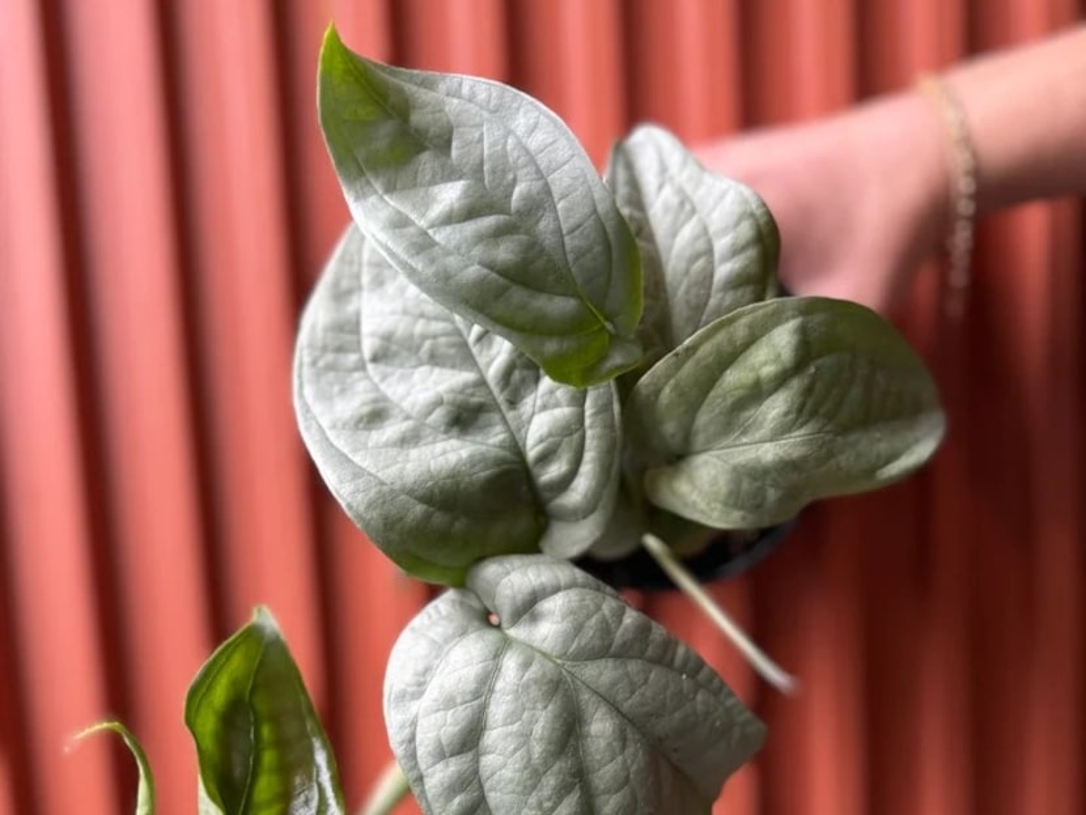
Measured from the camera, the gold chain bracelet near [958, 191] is 18.4 inches away.
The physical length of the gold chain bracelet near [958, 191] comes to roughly 2.6 inches.
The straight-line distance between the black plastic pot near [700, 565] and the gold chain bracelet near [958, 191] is 5.2 inches.
